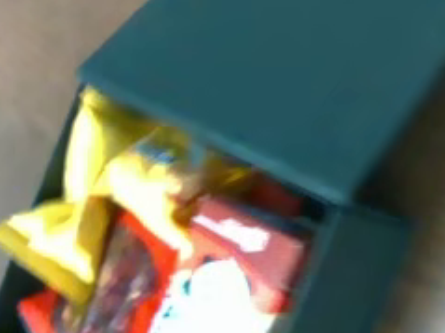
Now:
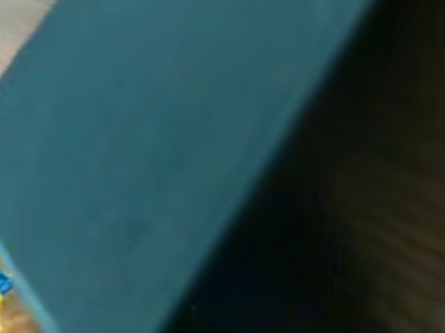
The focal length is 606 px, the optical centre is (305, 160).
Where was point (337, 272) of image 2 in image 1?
[378, 179]
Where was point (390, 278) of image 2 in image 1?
[414, 181]
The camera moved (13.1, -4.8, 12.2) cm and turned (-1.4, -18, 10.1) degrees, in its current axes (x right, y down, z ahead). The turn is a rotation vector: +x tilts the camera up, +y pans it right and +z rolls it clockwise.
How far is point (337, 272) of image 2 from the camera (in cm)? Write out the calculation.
Same point in image 1: (378, 179)
Lens distortion: small
Without the rotation = (378, 179) rotated by (1.4, 18, -10.1) degrees = (586, 133)
Parallax in x = 586 - 337 = 249 px
Pixels from centre = 586 - 305 = 281 px
Depth = (focal length · move right - pixels from centre · move ahead) / parallax = (606 · 13.1 - 281 · 12.2) / 249 = (7938.6 - 3428.2) / 249 = 4510.4 / 249 = 18.1 cm
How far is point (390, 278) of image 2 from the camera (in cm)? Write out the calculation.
Same point in image 1: (414, 181)
Lens distortion: small
Without the rotation = (414, 181) rotated by (1.4, 18, -10.1) degrees = (630, 128)
Parallax in x = 630 - 390 = 240 px
Pixels from centre = 630 - 305 = 325 px
Depth = (focal length · move right - pixels from centre · move ahead) / parallax = (606 · 13.1 - 325 · 12.2) / 240 = (7938.6 - 3965) / 240 = 3973.6 / 240 = 16.6 cm
